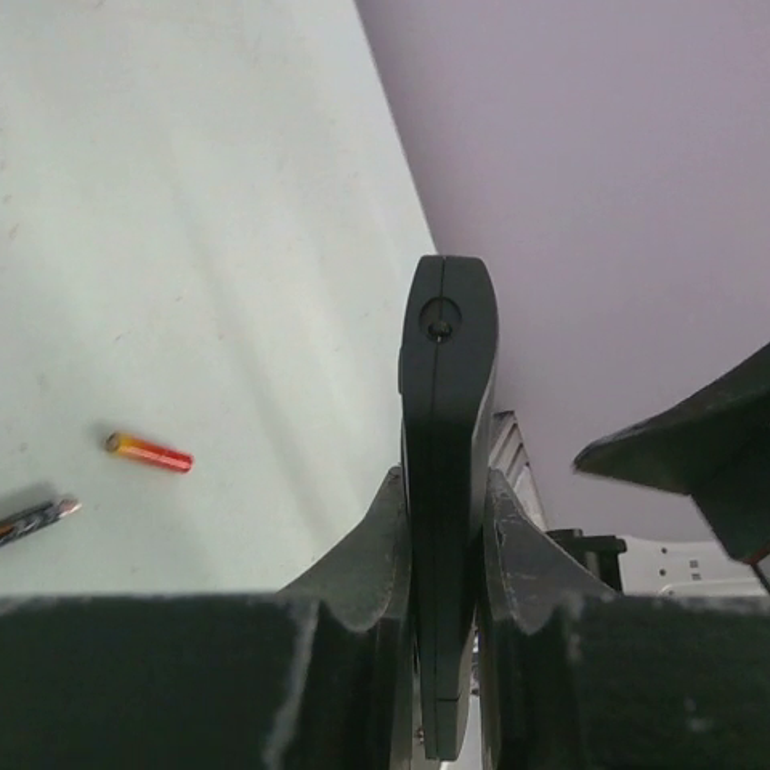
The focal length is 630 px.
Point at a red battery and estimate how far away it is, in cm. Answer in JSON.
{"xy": [122, 445], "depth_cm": 28.3}
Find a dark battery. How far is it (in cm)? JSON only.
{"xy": [20, 525], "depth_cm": 23.4}
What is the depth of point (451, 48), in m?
0.68
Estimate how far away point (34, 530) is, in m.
0.24
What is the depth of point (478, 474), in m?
0.09
